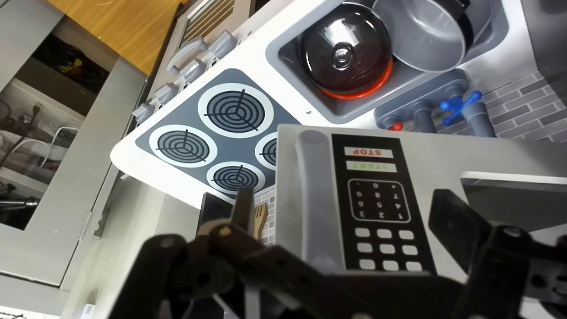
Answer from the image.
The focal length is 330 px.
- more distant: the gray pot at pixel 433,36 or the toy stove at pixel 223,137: toy stove
